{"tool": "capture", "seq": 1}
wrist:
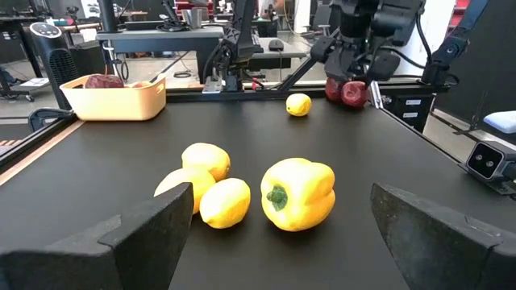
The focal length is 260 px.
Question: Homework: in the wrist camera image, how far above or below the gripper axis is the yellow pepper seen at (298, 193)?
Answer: Go 84mm down.

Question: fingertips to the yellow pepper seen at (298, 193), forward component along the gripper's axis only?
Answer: That'd be 145mm.

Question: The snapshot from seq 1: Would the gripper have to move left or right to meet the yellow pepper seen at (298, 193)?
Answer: Going by the photo, right.

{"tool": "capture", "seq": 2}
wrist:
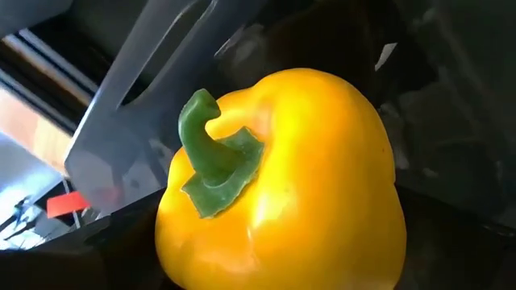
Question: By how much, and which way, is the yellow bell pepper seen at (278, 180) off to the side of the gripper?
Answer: For the yellow bell pepper seen at (278, 180): 6mm left.

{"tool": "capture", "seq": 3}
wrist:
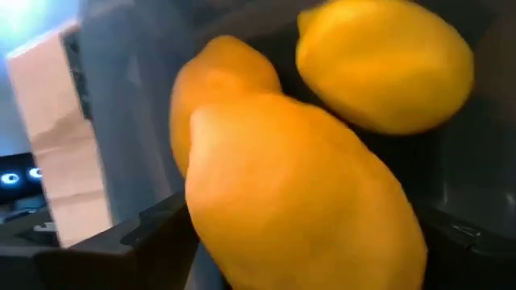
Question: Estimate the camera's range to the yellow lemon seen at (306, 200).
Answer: It's 66mm away.

